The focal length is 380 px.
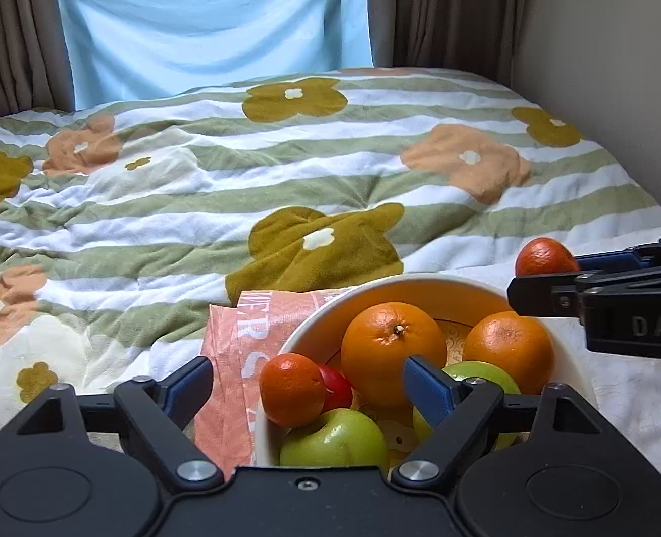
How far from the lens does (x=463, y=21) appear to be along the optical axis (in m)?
1.123

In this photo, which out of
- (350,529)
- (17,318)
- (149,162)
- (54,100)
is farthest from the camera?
(54,100)

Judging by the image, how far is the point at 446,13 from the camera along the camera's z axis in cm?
110.2

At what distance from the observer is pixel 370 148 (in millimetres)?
763

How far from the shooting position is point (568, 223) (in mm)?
625

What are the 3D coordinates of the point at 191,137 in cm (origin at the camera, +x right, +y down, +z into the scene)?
(-31.1, -29.9, 77.6)

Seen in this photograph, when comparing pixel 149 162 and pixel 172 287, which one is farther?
pixel 149 162

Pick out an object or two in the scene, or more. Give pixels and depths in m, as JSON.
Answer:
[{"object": "red fruit", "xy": [337, 388], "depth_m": 0.190}, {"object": "held mandarin", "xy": [546, 257], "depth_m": 0.158}, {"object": "flowered striped quilt", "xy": [215, 189], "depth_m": 0.684}, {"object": "white bowl", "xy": [422, 287], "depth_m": 0.240}, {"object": "orange printed cloth", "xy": [235, 361], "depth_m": 0.229}, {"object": "small mandarin", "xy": [292, 389], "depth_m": 0.162}]

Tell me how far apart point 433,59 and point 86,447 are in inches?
59.75

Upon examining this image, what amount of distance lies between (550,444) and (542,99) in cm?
144.6

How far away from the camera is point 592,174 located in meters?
0.692

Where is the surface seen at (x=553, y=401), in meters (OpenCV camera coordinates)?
(0.060, 0.035, 0.083)

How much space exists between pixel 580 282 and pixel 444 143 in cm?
73.4

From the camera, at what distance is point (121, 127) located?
820mm

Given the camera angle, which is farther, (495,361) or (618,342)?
(495,361)

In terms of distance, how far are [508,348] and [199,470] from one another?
0.583 feet

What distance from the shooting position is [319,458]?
0.495 feet

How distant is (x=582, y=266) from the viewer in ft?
0.485
